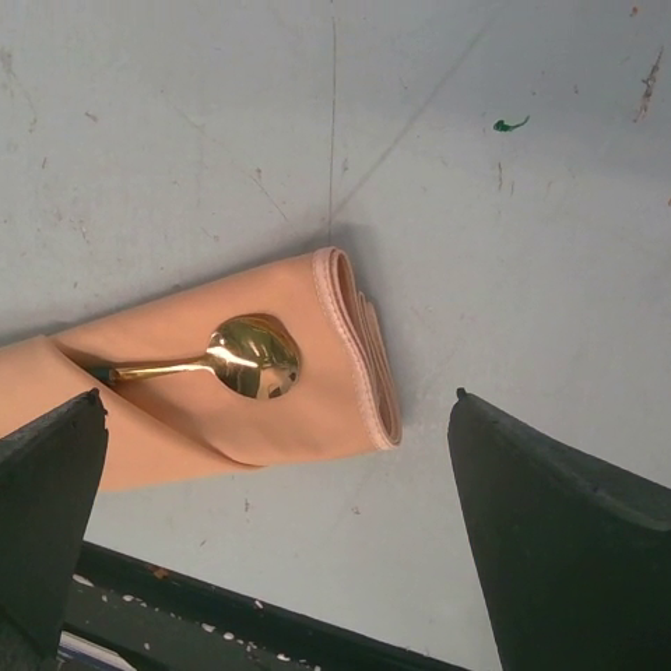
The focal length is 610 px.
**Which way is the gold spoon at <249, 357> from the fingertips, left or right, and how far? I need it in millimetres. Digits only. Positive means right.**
-13

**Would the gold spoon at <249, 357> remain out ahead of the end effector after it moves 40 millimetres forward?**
Yep

